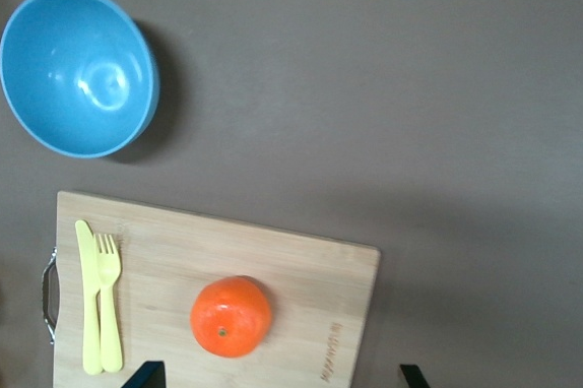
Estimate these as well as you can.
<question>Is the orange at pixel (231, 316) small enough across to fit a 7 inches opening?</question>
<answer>yes</answer>
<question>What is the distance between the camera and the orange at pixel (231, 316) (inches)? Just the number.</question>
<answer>14</answer>
